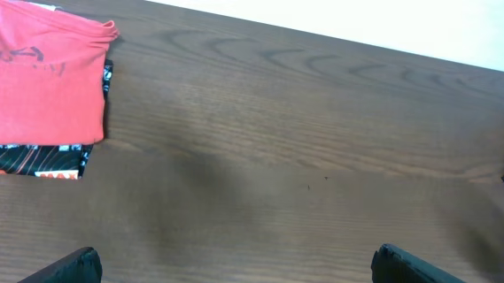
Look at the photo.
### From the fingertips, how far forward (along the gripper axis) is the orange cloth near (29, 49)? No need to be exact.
0.34m.

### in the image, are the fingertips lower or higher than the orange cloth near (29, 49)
Lower.

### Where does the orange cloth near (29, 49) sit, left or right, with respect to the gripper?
Left.

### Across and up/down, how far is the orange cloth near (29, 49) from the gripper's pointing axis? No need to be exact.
0.28m left, then 0.04m up.

